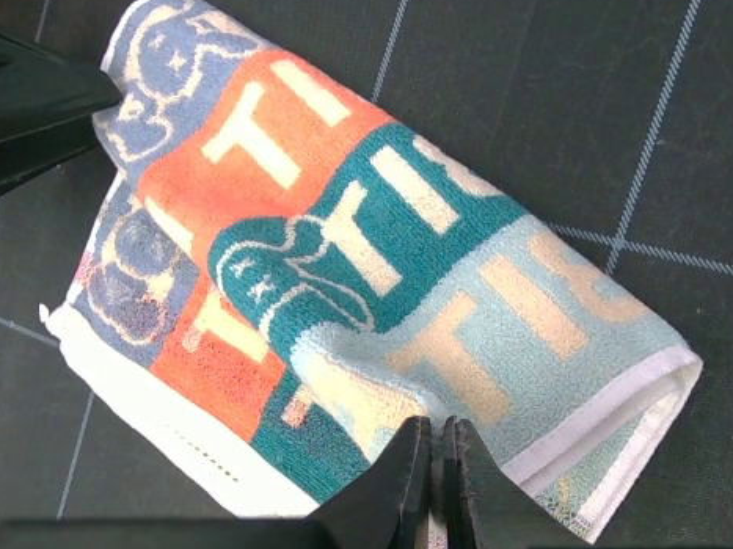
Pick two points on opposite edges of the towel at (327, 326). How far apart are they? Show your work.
True size ≈ 16.3 cm
Edges: (216, 496), (441, 153)
Size in pixels = √((441 − 216)² + (496 − 153)²) = 410 px
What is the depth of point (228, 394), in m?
0.250
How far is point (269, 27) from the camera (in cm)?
26.4
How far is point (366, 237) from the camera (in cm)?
21.4
